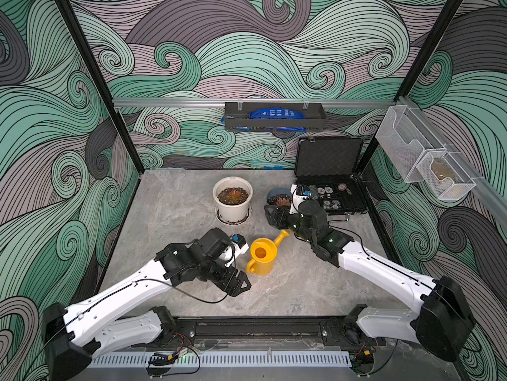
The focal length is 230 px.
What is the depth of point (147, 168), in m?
1.260
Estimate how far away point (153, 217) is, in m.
1.041
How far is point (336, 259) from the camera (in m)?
0.568
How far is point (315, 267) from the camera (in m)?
0.898
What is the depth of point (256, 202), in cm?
110.8
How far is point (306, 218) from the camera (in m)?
0.600
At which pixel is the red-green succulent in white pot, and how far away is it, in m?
(230, 196), 0.979 m
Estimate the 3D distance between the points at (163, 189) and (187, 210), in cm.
18.9
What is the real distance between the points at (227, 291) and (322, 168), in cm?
77.5
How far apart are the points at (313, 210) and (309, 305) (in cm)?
41.6
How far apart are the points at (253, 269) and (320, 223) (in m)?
0.381
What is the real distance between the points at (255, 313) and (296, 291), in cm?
16.9
